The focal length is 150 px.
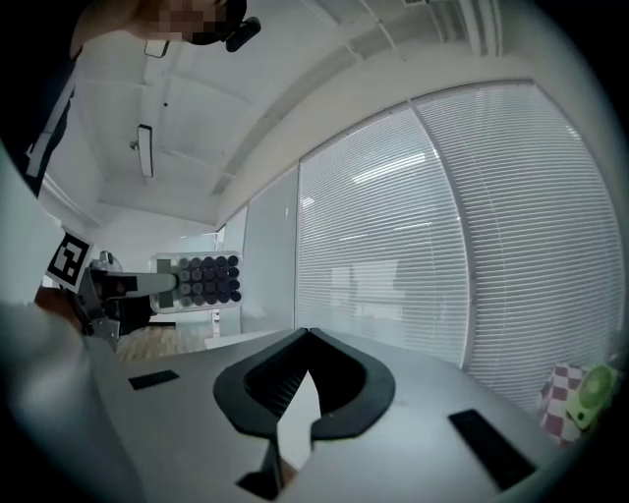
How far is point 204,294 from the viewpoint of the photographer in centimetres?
20.6

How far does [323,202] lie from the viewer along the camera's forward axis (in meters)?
1.02

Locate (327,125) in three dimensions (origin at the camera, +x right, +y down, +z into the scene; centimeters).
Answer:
(11.7, -113.1, 108.4)

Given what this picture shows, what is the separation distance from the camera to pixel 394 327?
2.027 ft

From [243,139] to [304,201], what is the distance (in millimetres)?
1776

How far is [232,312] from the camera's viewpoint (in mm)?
1831

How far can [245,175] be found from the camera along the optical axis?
218.5 centimetres

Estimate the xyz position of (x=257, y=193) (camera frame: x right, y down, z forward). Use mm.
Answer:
(-743, -762, 1770)

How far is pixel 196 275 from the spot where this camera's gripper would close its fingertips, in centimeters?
21.0

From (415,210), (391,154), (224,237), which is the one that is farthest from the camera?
(224,237)

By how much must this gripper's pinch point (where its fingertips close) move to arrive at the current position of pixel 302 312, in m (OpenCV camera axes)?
(-0.081, 0.380, 0.902)

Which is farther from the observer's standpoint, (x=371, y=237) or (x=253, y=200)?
(x=253, y=200)

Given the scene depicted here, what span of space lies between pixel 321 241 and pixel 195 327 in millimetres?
3125

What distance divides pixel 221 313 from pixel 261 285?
1461 millimetres

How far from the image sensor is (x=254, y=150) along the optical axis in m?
2.15

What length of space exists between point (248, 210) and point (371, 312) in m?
1.90

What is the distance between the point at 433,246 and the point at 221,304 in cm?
78.0

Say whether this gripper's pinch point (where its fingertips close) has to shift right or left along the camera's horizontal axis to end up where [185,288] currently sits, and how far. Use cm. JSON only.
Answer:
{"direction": "left", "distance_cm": 20.3}

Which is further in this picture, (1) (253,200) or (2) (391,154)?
(1) (253,200)

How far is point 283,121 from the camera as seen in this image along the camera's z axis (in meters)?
1.66

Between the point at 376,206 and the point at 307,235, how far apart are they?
52.8 cm

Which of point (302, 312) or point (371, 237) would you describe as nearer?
point (371, 237)

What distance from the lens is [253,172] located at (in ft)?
6.47

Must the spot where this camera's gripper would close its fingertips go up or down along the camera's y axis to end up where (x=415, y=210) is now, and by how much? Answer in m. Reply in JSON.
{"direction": "up", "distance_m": 0.256}

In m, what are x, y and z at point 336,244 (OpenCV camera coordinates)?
(0.136, -0.049, 0.908)

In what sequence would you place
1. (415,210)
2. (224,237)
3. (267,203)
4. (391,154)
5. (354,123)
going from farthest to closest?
(224,237)
(267,203)
(354,123)
(391,154)
(415,210)

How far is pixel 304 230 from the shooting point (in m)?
1.11
